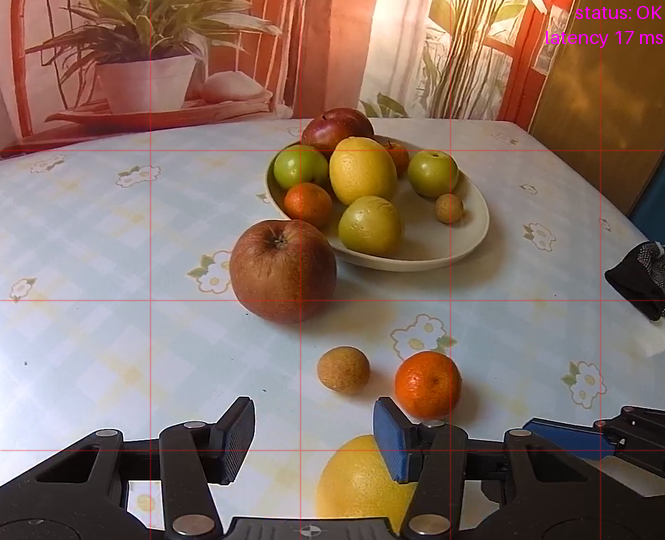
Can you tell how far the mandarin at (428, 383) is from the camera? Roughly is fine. approximately 202 millimeters
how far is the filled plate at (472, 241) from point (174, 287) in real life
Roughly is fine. approximately 233 millimeters
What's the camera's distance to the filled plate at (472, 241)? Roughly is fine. approximately 315 millimeters
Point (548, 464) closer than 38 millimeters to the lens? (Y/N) N
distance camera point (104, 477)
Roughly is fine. approximately 63 millimeters
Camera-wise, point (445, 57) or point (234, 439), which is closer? point (234, 439)
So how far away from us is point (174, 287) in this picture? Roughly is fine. approximately 262 millimeters
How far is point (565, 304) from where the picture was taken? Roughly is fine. approximately 306 millimeters
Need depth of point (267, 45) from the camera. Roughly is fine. approximately 494 millimeters
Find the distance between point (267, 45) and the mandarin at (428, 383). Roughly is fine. approximately 496 millimeters
